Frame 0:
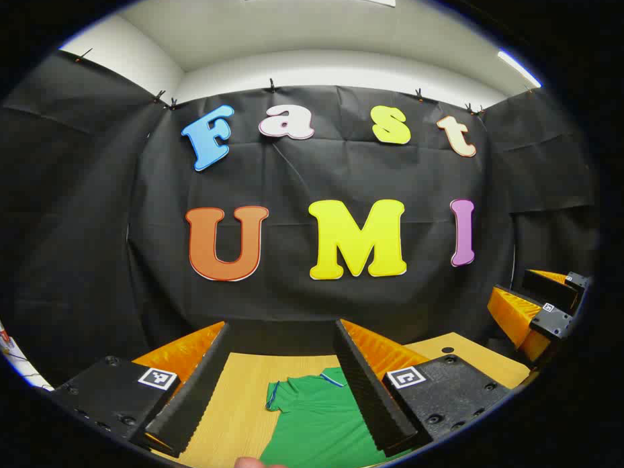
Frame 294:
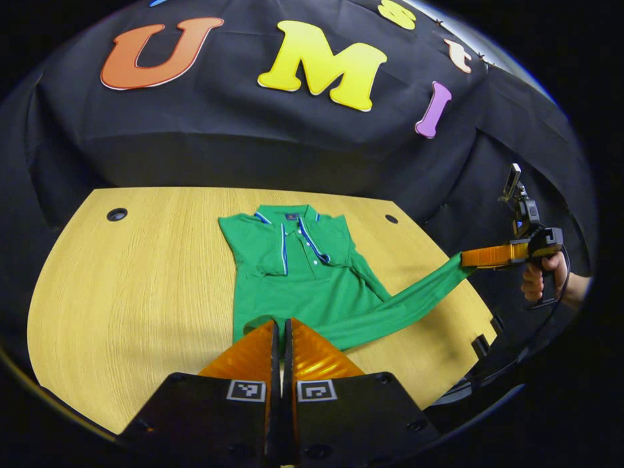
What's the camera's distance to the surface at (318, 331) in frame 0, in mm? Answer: 663 millimetres
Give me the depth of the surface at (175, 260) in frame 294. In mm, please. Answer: 305 millimetres
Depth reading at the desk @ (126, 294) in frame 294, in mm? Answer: 217 millimetres
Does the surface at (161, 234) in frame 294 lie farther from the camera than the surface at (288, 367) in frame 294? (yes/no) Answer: yes
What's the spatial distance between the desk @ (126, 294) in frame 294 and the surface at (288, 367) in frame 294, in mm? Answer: 296 millimetres
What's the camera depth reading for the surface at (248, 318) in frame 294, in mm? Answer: 269 millimetres
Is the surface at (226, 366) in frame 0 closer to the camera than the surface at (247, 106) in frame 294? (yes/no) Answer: no
